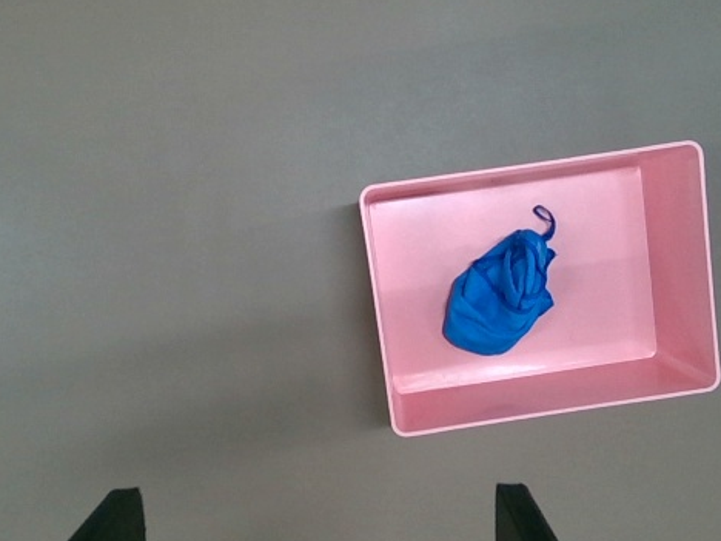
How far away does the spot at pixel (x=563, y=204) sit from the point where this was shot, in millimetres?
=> Looks like 649 millimetres.
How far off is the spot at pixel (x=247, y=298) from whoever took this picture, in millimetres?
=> Looks like 655 millimetres.
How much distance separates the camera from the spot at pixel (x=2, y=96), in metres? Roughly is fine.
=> I'd say 0.63 metres.
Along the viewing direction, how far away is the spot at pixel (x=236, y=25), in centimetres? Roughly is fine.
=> Roughly 63 centimetres.
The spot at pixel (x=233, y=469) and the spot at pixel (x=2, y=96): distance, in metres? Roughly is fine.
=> 0.48 metres
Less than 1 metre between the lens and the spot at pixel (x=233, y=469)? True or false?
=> true
